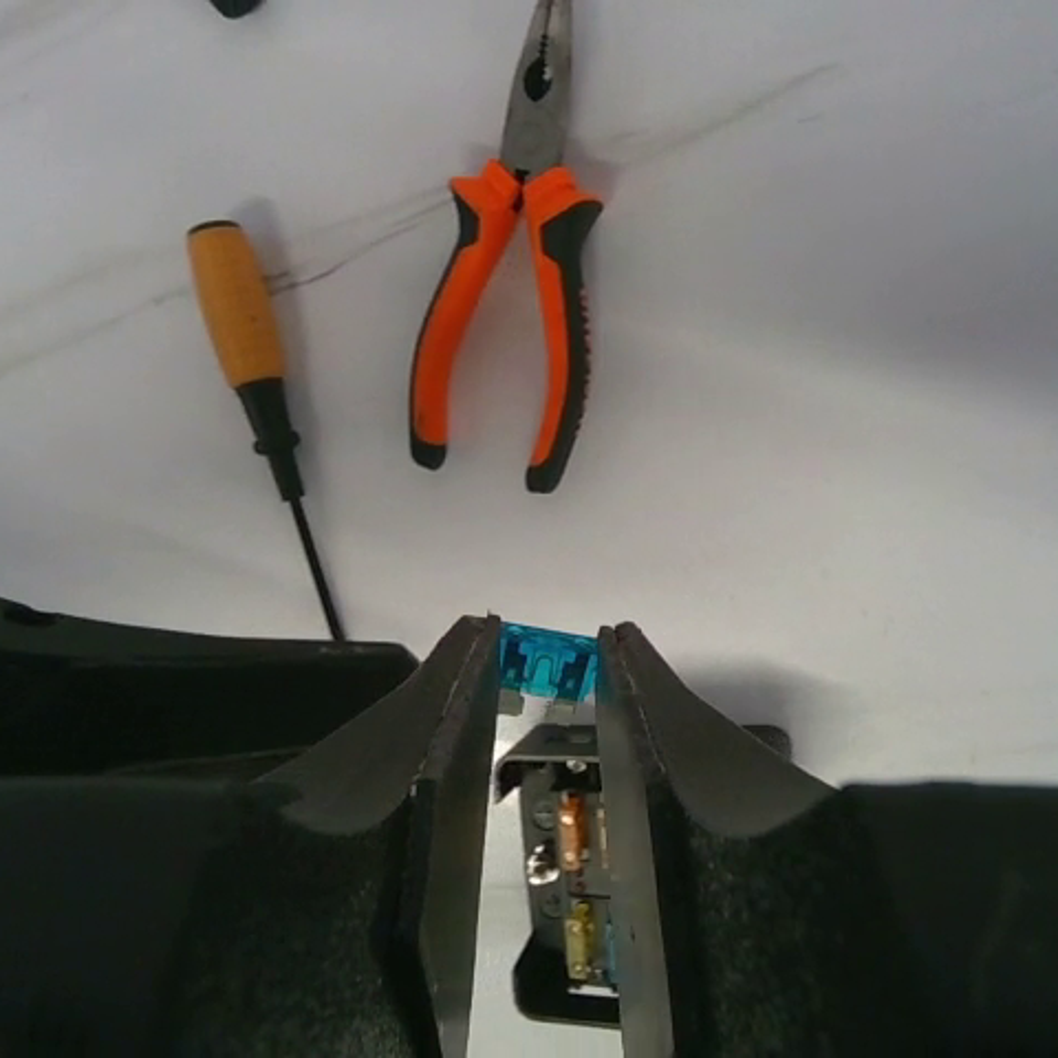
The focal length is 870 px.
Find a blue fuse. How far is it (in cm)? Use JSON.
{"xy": [545, 662], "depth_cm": 14.7}
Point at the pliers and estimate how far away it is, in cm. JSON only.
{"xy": [530, 181], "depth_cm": 25.6}
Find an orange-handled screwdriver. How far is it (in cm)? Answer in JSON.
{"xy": [232, 292], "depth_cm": 29.0}
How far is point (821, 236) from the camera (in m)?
0.252
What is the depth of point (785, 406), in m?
0.260
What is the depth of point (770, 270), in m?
0.257
